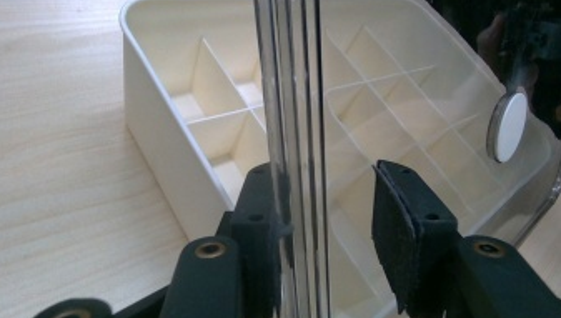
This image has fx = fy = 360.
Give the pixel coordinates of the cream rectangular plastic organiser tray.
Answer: (153, 147)
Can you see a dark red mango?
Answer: no
